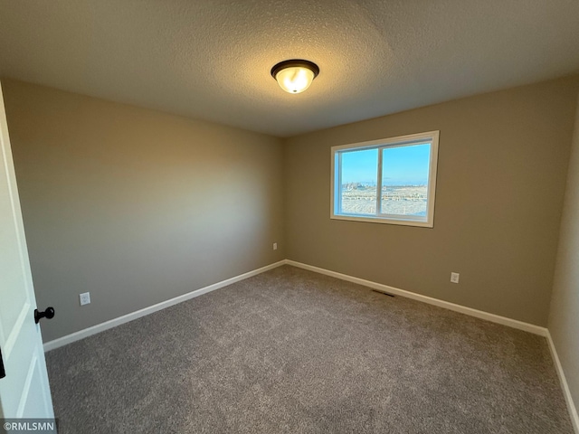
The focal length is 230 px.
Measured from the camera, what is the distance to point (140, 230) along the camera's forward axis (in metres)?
2.54

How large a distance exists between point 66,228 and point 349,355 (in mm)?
2722

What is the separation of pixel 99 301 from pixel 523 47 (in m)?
3.98

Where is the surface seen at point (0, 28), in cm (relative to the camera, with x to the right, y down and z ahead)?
(-157, -102, 127)

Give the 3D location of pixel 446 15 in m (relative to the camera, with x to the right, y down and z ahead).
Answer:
(0.84, -1.08, 1.25)

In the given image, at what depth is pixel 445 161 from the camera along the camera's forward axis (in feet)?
8.29

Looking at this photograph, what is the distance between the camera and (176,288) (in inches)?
113

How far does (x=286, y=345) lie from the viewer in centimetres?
207

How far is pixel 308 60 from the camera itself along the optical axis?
5.43 ft

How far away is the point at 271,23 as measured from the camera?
51.6 inches

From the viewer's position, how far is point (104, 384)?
1.66 metres

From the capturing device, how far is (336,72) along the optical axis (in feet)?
6.01

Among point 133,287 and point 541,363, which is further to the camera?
point 133,287

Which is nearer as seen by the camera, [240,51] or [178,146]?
[240,51]

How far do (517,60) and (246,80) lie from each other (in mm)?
2004

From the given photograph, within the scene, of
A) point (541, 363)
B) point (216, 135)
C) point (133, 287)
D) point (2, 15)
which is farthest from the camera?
point (216, 135)

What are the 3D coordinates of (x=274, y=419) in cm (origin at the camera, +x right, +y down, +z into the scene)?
(-9, 122, 141)

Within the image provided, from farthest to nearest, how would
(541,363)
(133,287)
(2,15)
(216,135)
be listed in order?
(216,135) > (133,287) > (541,363) > (2,15)

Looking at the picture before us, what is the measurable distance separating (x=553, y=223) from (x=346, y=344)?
2098mm

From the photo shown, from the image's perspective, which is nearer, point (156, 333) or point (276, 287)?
point (156, 333)

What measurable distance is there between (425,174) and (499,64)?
1.19 meters

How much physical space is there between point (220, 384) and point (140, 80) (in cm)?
242

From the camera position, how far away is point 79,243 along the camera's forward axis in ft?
7.13
